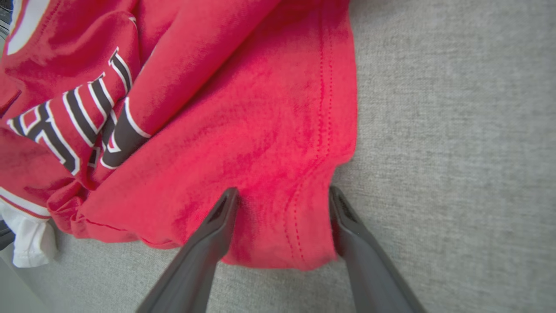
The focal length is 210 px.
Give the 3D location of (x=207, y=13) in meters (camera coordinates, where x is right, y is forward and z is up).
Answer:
(-0.030, 0.089, 0.068)

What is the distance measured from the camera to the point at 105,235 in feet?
0.485

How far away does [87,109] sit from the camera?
12.4 cm

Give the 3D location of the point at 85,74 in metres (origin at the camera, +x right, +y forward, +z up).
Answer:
(-0.134, 0.143, 0.070)

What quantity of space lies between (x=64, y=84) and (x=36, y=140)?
52 mm

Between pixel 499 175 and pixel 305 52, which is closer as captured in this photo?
pixel 499 175

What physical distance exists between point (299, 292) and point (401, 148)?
0.243ft

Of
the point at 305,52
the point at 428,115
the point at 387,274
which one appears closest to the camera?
the point at 387,274

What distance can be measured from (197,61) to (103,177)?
0.099 metres

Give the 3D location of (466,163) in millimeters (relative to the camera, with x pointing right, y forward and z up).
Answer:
(69, 77, 4)

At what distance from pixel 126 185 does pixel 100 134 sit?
36mm

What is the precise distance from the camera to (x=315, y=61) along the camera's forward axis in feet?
0.353

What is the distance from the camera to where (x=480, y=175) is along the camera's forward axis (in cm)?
7.4

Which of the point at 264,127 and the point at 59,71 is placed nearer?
the point at 264,127

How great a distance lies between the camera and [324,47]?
10.7 centimetres

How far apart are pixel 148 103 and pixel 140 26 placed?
0.240 feet

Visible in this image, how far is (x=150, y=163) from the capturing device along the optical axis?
0.402 feet

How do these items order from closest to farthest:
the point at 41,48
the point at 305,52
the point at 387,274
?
the point at 387,274
the point at 305,52
the point at 41,48

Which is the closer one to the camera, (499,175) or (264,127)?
(499,175)

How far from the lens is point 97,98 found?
4.97 inches

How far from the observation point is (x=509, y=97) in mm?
76

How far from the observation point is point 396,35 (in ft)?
0.327

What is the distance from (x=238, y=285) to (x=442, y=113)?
0.385 ft
